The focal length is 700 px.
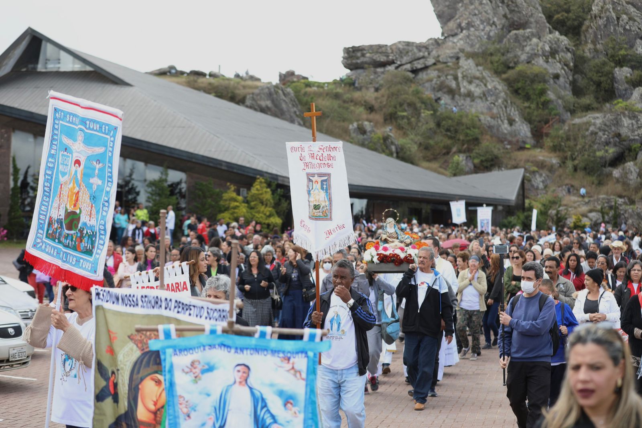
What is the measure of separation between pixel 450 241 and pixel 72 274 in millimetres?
14501

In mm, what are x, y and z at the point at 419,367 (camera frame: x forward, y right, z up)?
(9375, 1318, -2050)

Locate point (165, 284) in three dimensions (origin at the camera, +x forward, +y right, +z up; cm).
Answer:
(722, -160, -73)

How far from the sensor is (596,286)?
8836mm

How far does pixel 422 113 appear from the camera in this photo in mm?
78812

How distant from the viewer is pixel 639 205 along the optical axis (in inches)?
2469

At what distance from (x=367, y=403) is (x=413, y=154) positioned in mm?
60709

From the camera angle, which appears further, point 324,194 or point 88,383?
point 324,194

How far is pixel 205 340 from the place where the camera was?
4.28m

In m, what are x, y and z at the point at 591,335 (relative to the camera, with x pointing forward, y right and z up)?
(3.20, 1.23, -0.55)

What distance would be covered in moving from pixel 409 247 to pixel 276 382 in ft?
22.5

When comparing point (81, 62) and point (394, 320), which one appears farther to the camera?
point (81, 62)

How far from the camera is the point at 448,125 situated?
7656 cm

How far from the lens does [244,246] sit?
58.7 ft

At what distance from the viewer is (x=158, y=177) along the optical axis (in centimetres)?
2928

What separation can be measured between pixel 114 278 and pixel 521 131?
7479cm

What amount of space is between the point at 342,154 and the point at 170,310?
3412 mm

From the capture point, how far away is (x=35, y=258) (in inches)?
227

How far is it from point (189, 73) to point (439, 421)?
74.2 meters

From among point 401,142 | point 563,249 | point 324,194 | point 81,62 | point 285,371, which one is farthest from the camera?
point 401,142

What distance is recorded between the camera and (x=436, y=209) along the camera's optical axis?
42.7m

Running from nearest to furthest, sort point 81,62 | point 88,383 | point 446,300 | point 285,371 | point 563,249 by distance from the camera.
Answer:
point 285,371 < point 88,383 < point 446,300 < point 563,249 < point 81,62

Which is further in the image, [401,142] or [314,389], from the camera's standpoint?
[401,142]
